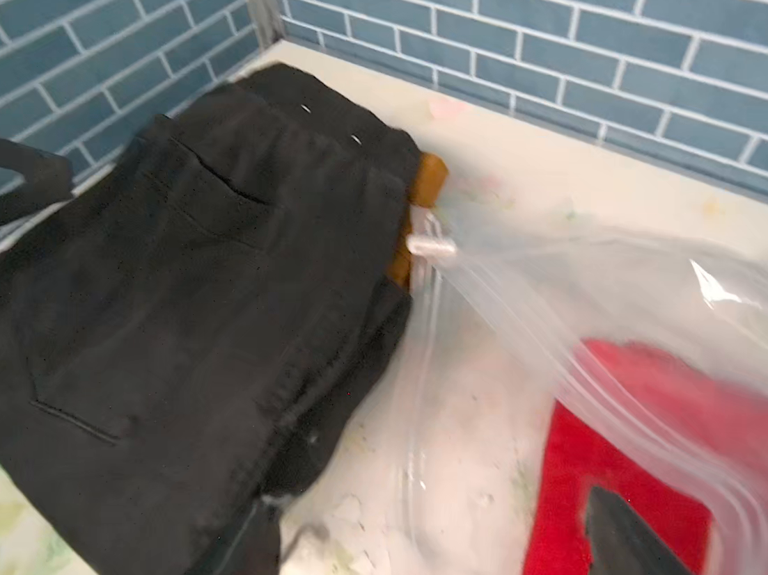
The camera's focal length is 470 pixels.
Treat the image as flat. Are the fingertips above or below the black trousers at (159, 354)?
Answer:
In the image, the fingertips are below the black trousers at (159, 354).
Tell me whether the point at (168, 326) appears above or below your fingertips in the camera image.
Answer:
The point at (168, 326) appears above the fingertips in the camera image.
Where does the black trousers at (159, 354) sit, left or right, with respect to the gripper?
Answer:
Going by the photo, left.
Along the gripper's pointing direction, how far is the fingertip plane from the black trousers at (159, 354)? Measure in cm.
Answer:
15.3cm or so.
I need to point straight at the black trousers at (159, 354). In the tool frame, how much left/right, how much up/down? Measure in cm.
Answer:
Move the gripper 15.2cm left and 8.6cm down.
